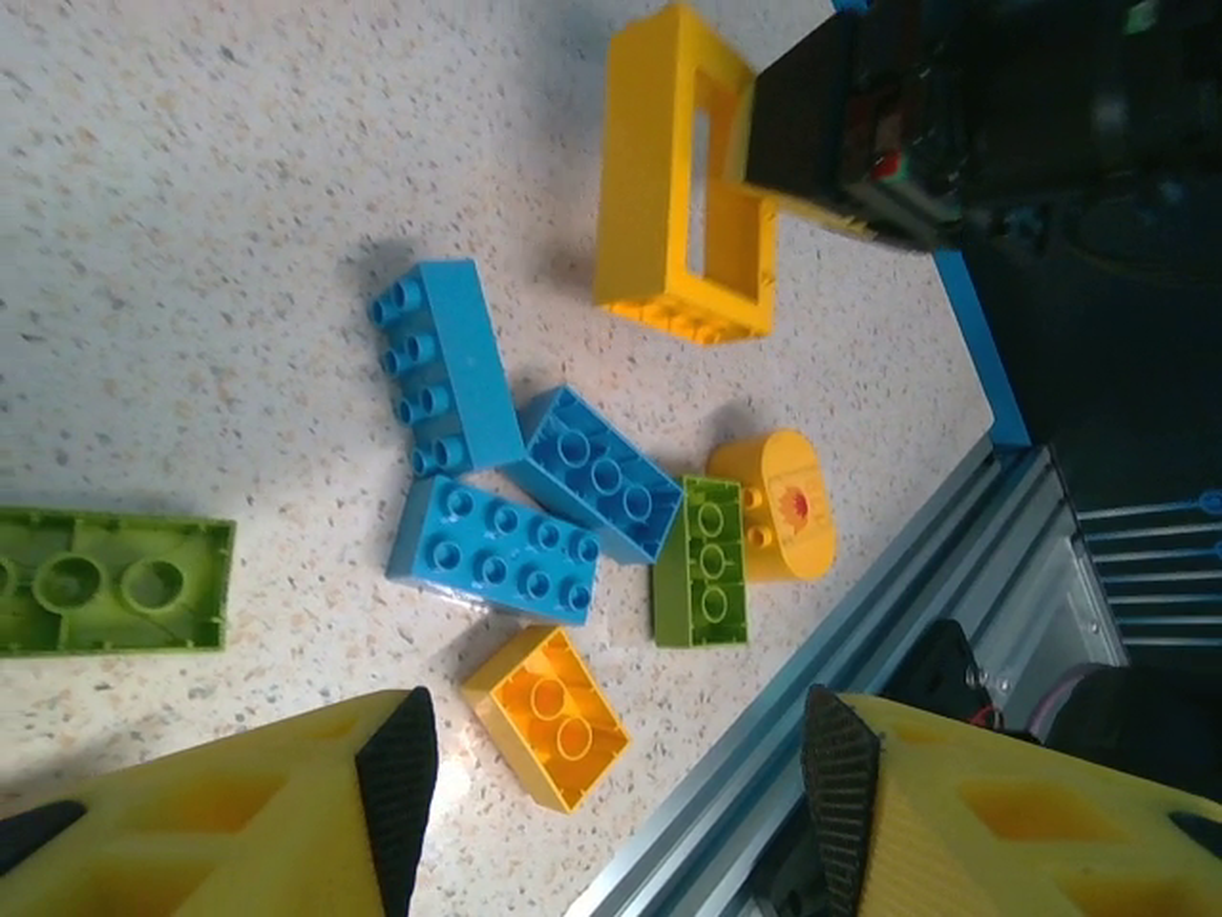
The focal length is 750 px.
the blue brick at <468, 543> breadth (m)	0.03
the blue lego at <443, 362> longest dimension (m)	0.06
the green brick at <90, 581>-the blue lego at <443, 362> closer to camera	green brick
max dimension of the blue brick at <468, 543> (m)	0.07
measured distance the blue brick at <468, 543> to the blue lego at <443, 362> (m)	0.05
